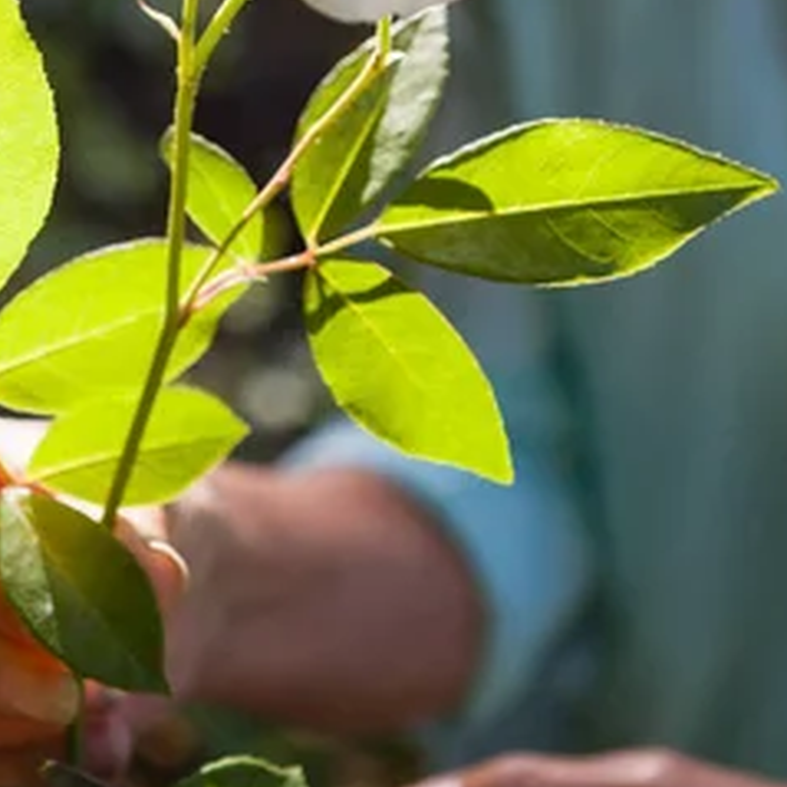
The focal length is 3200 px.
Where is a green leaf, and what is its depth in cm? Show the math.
Pixel: (564, 202)
Edge pixels: (380, 222), (772, 182)
Size in the image = √((772 − 380)² + (222 − 182)²) = 394 px
Real size ≈ 6.2 cm
Depth = focal length × real size / size in the image = 3200 × 6.2 / 394 = 50.4 cm
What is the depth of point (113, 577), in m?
0.524
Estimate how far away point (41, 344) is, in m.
0.544
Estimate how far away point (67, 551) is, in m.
0.525
